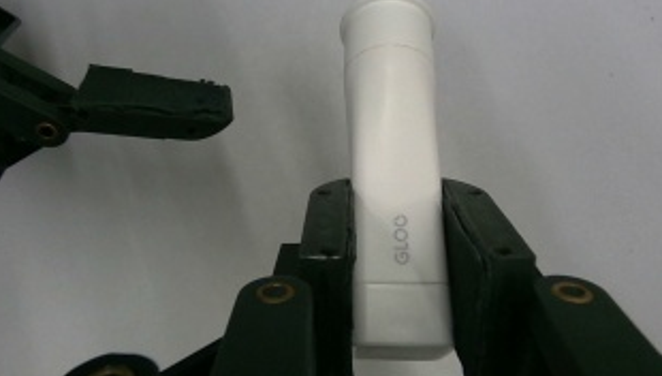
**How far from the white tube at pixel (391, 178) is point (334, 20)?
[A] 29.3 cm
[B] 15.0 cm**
B

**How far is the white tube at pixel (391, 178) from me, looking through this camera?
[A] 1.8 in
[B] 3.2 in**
B

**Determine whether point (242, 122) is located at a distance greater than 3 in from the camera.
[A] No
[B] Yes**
B

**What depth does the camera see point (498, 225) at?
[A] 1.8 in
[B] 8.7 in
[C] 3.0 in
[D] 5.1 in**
C

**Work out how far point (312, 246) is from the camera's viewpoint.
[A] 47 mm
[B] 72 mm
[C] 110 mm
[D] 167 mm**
B

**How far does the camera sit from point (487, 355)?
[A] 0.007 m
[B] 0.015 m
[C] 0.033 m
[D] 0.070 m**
D

